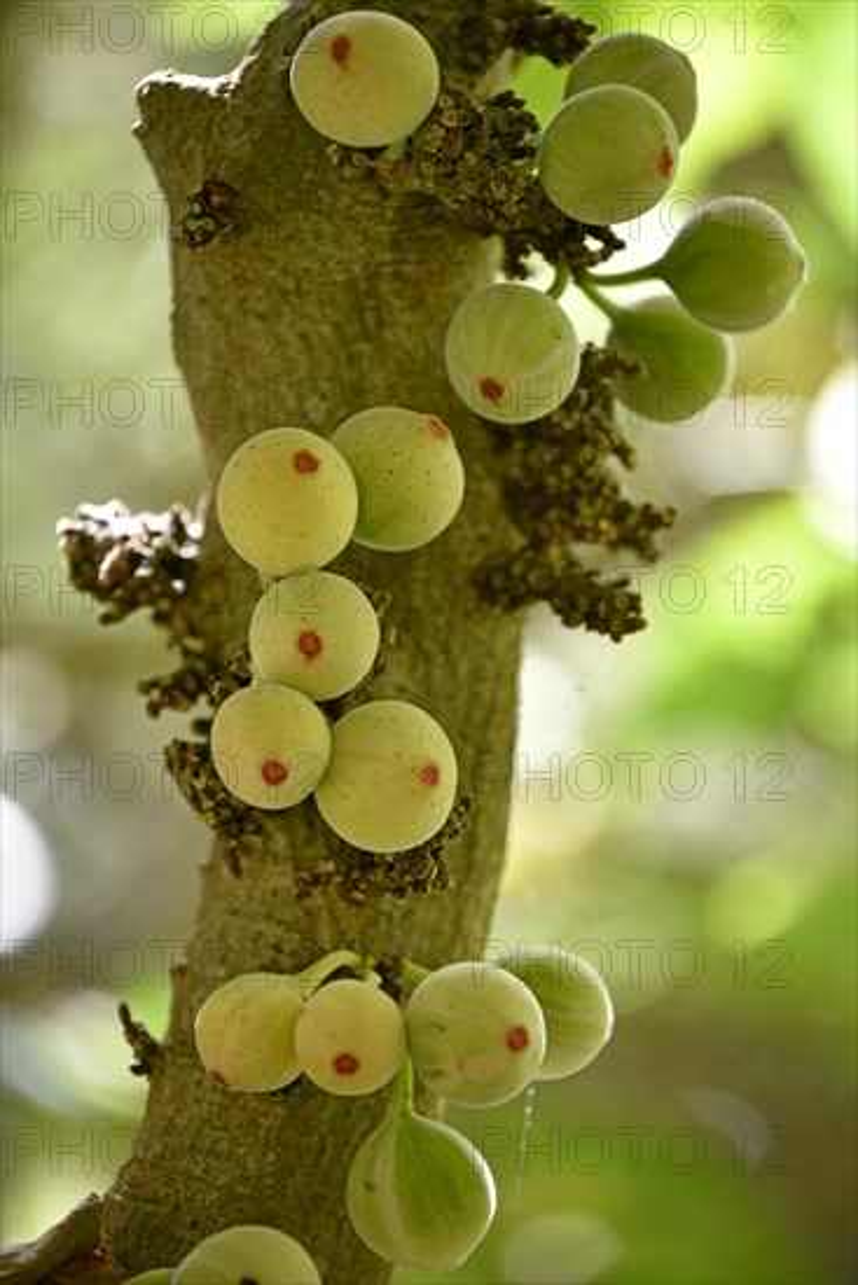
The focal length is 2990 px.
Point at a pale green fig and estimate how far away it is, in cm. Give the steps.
Location: (419, 1192)
Endpoints: (382, 1122), (457, 1265)
Apparent size = √((457 − 382)² + (1265 − 1122)²) = 161 px
Real size ≈ 2.8 cm
Distance = focal length × real size ÷ apparent size = 2990 × 2.8 ÷ 161 = 52.0 cm
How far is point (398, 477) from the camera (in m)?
0.54
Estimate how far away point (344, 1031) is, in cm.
51.7
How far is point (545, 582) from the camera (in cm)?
59.2
